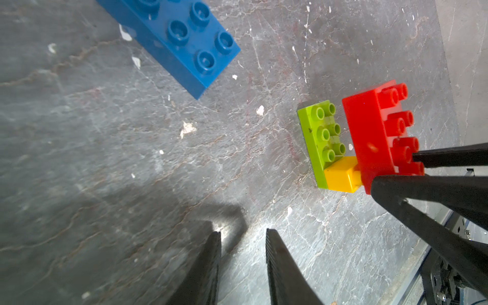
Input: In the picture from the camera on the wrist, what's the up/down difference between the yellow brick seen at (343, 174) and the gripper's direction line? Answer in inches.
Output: up 0.7 inches
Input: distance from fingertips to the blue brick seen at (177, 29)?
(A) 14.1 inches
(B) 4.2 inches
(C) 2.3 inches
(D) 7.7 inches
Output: (B)
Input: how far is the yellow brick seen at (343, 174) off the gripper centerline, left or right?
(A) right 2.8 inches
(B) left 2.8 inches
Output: (A)
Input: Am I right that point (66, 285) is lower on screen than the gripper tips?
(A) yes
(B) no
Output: (A)
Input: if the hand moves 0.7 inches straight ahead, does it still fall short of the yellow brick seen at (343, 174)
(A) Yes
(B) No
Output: (A)
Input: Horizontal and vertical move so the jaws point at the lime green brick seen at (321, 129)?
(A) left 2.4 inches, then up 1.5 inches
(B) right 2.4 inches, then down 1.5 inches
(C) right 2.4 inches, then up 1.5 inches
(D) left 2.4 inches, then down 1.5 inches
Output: (C)
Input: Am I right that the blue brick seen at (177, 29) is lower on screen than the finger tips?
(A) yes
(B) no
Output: (B)
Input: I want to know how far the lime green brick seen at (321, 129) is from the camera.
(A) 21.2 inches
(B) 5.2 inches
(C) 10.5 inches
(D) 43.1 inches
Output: (B)
